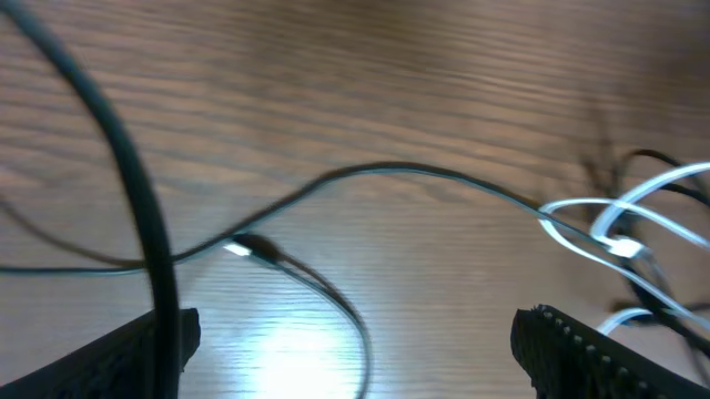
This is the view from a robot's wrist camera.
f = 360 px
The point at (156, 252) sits 23 centimetres from the camera.
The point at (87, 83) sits 21 centimetres from the camera.
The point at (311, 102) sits 24 centimetres from the camera.
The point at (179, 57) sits 22 centimetres from the camera.
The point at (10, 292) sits 22 centimetres from the camera.
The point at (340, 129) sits 24 centimetres from the camera.
